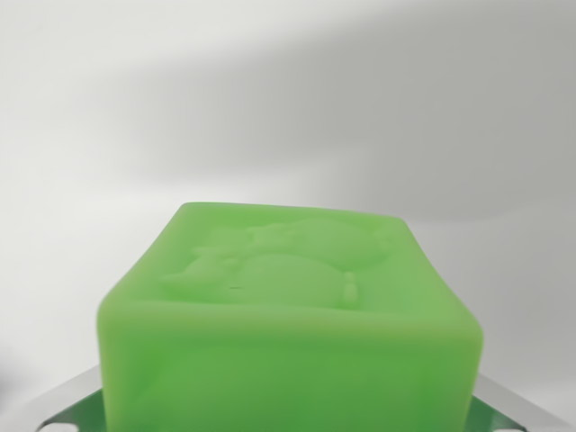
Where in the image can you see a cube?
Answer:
<288, 333>
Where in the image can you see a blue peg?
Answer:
I can't see the blue peg here.
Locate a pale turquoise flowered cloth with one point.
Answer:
I can't find the pale turquoise flowered cloth in this picture.
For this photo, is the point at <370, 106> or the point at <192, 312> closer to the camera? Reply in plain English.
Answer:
Between the point at <192, 312> and the point at <370, 106>, the nearer to the camera turns out to be the point at <192, 312>.
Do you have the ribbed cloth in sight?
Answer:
no
